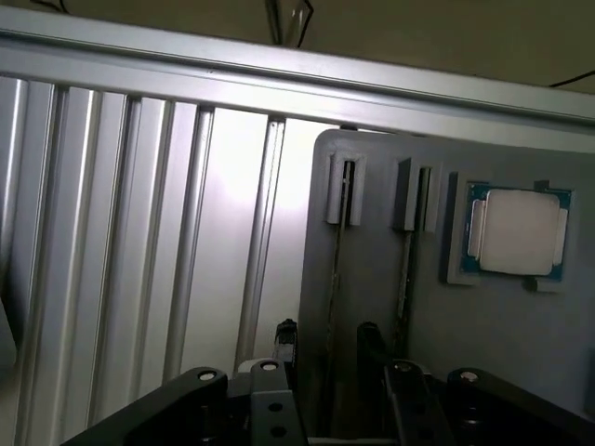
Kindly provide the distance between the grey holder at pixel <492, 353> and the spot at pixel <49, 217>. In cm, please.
Best guess: 25 centimeters.

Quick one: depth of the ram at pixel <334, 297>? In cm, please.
Depth: 19 centimeters.

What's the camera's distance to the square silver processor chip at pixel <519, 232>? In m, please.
I'd estimate 0.18 meters.

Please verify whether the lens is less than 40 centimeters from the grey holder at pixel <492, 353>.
Yes.

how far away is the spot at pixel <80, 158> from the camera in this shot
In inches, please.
The camera is 8 inches from the spot at pixel <80, 158>.

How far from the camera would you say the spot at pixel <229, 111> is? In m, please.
Around 0.20 meters.

